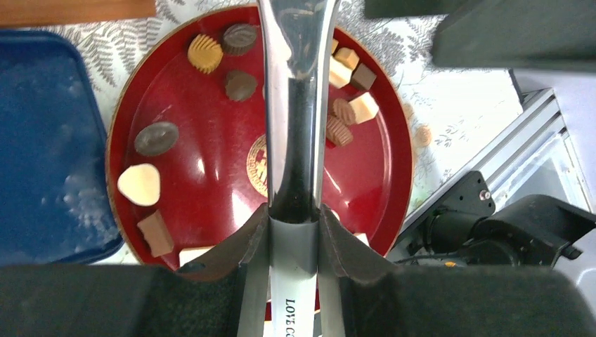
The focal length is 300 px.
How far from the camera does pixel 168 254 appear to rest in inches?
10.29

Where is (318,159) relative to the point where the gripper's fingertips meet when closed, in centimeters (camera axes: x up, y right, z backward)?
(2.3, 0.9, 4.0)

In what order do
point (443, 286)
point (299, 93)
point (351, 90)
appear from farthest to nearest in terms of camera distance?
point (351, 90) → point (299, 93) → point (443, 286)

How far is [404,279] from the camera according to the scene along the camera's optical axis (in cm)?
3.5

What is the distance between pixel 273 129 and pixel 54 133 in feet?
0.767

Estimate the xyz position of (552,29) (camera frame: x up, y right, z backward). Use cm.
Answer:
(4.3, 7.6, -8.9)

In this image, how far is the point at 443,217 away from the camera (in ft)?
1.193

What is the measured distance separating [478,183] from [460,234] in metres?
0.118

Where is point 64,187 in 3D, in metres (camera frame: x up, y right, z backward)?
(-0.012, -0.191, -0.243)

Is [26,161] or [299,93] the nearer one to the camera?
[299,93]

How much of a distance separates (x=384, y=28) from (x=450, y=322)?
389mm

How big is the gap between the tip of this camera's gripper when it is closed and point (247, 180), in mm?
155

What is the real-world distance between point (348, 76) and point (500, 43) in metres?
0.234

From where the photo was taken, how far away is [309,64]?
0.300 feet

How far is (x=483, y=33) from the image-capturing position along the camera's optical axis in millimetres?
88

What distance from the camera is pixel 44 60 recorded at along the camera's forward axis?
237 millimetres

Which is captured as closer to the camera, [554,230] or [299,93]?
[299,93]

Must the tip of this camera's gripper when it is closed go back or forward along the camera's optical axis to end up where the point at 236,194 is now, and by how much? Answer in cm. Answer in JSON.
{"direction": "forward", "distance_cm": 14.3}

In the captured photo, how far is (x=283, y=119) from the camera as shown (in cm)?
9.9

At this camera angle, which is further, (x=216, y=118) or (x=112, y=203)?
(x=216, y=118)

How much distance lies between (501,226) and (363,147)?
0.154 metres

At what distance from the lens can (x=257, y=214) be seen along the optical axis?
12.7cm

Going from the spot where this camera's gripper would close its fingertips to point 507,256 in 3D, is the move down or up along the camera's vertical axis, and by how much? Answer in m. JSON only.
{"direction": "down", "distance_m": 0.055}

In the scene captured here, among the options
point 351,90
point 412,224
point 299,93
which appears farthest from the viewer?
point 412,224

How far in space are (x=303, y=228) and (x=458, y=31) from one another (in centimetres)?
8.3

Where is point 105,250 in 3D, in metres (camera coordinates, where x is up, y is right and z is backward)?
(-0.067, -0.164, -0.252)

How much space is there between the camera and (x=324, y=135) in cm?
10.8
